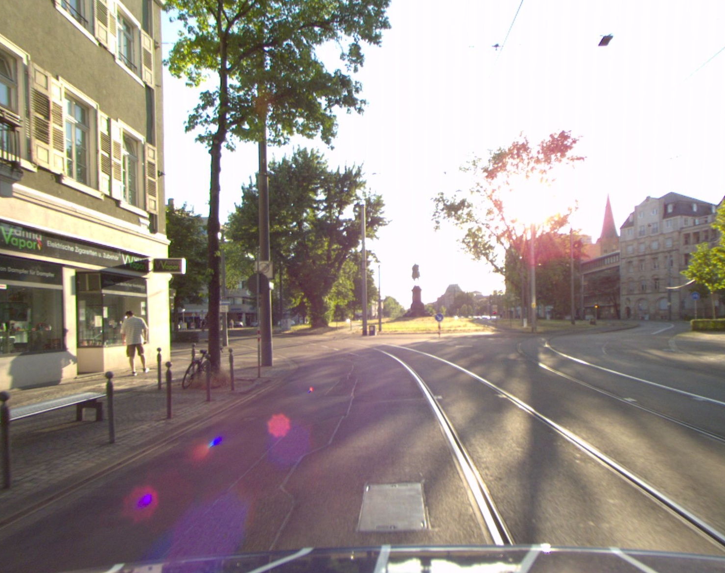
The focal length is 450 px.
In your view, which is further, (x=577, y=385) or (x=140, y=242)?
(x=140, y=242)

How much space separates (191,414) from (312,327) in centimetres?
4221

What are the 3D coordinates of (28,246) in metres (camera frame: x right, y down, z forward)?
(-7.49, -0.86, 10.66)

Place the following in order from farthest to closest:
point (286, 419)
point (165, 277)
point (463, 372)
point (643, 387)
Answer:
1. point (165, 277)
2. point (463, 372)
3. point (643, 387)
4. point (286, 419)

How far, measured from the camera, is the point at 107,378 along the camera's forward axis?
43.2 ft

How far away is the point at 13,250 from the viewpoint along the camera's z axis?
1032 cm

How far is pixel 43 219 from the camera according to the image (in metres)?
11.3

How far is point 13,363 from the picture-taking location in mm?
10157

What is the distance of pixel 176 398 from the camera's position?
9.90m

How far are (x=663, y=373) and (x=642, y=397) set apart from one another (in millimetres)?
5467

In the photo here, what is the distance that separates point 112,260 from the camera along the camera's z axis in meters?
13.7

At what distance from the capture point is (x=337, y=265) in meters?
49.9

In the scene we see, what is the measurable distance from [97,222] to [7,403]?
5.62 m

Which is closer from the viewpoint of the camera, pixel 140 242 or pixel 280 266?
pixel 140 242

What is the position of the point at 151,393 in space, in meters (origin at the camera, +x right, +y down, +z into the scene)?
(-4.85, 2.51, 10.50)

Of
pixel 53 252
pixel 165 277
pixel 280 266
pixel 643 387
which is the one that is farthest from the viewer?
pixel 280 266

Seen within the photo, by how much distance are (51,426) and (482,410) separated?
290 inches

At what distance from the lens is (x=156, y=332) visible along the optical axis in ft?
52.1

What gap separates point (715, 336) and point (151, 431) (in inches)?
1523

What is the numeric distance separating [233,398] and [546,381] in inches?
322

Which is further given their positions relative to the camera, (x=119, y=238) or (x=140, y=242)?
(x=140, y=242)

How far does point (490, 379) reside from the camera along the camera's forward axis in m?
12.2

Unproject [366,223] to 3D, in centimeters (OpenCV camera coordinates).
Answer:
(72, -663, 4838)
